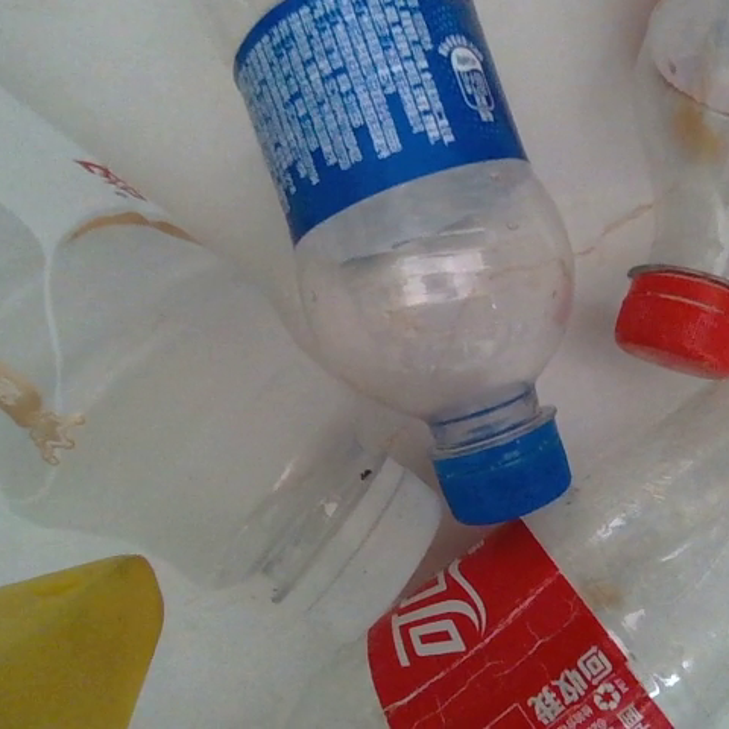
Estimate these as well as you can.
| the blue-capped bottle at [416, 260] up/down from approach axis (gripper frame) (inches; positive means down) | -1.5 |
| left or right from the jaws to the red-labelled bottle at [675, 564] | right |
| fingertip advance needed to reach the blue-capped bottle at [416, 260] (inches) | 1.8 |
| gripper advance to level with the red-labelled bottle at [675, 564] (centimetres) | 2.3 |
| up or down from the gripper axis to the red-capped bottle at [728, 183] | up |
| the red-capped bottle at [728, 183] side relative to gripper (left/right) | right |
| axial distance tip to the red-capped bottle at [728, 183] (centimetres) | 8.1 |
